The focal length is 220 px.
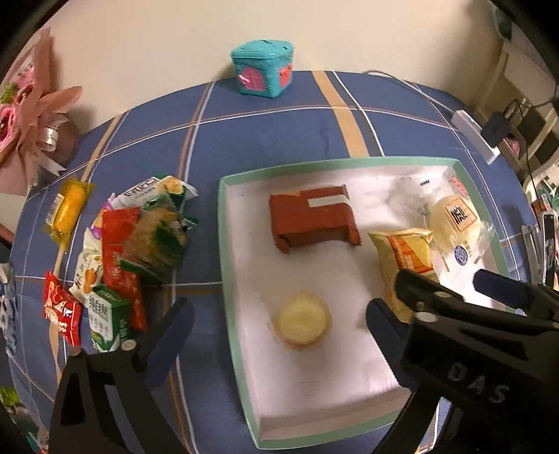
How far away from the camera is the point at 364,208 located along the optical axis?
197mm

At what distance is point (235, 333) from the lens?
139mm

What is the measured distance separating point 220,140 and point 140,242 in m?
0.165

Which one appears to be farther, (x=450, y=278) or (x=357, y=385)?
(x=450, y=278)

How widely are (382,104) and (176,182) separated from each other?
0.327 meters

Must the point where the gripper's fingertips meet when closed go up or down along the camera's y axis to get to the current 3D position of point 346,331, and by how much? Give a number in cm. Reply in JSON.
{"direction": "down", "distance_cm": 3.9}

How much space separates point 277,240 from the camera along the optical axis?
16.8 centimetres

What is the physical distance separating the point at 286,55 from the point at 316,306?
31.9 cm

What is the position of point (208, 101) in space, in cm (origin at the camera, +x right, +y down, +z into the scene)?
(-11.4, -22.6, 28.6)

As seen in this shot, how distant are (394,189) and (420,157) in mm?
52

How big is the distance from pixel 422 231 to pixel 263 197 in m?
0.150

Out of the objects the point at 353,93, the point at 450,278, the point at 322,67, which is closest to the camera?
the point at 450,278

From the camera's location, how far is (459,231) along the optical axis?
0.457ft

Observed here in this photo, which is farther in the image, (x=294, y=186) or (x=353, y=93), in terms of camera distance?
(x=353, y=93)

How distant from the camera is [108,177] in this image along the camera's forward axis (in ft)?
0.787

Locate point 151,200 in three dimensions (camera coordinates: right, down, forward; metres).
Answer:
(-0.114, -0.036, 0.168)

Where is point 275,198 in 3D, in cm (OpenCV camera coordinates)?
(-0.3, -3.5, 17.9)

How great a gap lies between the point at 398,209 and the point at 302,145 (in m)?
0.127

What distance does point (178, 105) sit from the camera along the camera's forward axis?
0.292 m

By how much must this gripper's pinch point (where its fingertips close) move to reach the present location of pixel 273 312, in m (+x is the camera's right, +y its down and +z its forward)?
(-0.004, 0.024, 0.035)

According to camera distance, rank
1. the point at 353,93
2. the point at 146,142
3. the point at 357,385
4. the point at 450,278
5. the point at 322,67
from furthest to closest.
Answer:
1. the point at 322,67
2. the point at 353,93
3. the point at 146,142
4. the point at 450,278
5. the point at 357,385

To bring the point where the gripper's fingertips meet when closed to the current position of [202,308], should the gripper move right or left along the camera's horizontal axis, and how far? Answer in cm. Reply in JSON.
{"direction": "left", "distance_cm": 6.5}

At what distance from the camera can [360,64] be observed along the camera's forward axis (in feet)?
1.000

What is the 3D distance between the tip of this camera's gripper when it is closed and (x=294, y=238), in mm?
54

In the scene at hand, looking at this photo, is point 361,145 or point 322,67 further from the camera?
point 322,67

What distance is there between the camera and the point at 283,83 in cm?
27.3

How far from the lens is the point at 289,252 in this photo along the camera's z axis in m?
0.184
